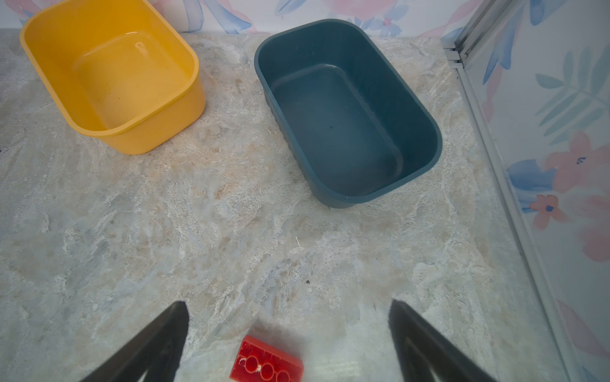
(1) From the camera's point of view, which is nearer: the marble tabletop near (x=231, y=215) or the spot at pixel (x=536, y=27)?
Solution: the marble tabletop near (x=231, y=215)
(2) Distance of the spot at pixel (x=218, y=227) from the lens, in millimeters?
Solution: 267 millimeters
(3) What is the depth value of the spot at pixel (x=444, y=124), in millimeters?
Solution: 330 millimeters
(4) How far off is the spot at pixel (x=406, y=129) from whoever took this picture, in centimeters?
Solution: 28.1 centimeters
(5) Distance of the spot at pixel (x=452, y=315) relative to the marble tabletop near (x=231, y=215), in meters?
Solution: 0.280 meters
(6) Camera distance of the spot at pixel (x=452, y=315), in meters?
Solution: 0.241 meters
